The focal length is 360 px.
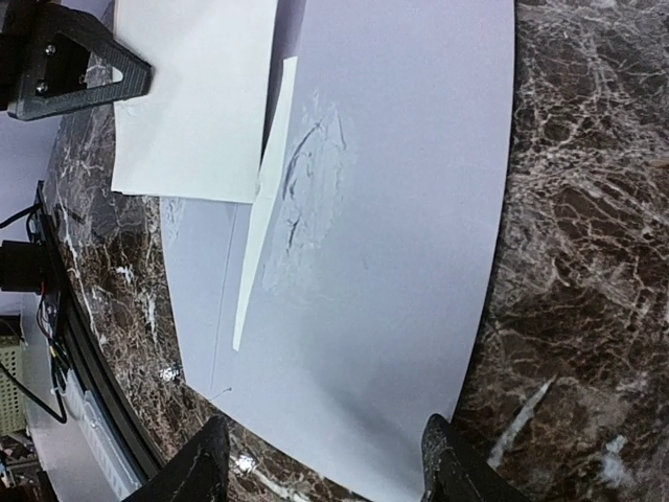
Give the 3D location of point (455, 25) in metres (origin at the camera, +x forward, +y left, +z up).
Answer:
(0.104, -0.046, 0.080)

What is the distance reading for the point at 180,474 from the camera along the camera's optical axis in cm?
6.3

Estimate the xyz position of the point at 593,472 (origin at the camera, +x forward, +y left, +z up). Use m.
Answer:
(0.071, -0.079, -0.065)

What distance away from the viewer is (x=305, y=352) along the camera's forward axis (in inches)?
5.14

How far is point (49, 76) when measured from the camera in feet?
0.451

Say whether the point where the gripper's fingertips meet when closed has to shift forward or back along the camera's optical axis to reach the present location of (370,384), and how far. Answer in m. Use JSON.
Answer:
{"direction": "forward", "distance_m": 0.022}

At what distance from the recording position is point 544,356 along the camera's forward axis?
0.280 ft

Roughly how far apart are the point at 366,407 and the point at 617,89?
132 millimetres

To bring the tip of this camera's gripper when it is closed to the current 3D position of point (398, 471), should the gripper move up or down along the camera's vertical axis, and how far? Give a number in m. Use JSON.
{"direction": "down", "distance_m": 0.024}

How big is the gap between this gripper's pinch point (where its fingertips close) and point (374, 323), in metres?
0.039

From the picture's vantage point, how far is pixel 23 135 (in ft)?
1.328

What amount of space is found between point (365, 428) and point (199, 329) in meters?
0.096

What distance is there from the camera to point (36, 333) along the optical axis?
0.412 m

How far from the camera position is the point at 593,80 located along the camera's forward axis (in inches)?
3.08

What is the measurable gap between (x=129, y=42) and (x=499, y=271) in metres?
0.199

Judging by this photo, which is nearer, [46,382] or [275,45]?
[275,45]

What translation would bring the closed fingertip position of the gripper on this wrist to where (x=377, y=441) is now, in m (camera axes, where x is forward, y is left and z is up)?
(0.018, -0.018, -0.014)

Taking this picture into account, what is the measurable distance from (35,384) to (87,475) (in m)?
0.276

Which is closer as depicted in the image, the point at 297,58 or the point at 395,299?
the point at 395,299

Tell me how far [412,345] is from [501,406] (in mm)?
34

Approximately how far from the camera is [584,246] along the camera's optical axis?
0.081 metres

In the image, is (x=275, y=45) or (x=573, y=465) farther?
(x=275, y=45)

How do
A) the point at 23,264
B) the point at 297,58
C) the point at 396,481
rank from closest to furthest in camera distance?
the point at 396,481
the point at 297,58
the point at 23,264

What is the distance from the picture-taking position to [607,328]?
2.96 inches

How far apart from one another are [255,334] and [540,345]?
0.354ft

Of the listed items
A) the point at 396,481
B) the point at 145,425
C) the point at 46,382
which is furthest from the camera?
the point at 46,382

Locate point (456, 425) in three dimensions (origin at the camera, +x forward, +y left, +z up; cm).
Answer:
(9.8, -4.1, -5.4)
